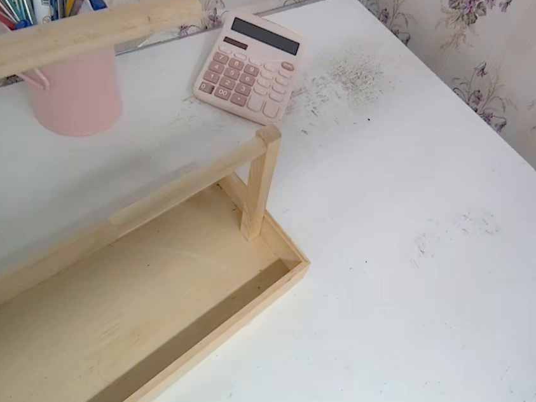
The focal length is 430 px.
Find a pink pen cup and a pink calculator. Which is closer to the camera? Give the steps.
Pink pen cup: pixel (72, 86), depth ~ 42.6 cm
Pink calculator: pixel (250, 73), depth ~ 57.7 cm
Compare the depths: 42.6 < 57.7
Answer: pink pen cup
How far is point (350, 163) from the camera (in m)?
0.572
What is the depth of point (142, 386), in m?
0.366
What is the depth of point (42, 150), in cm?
45.7
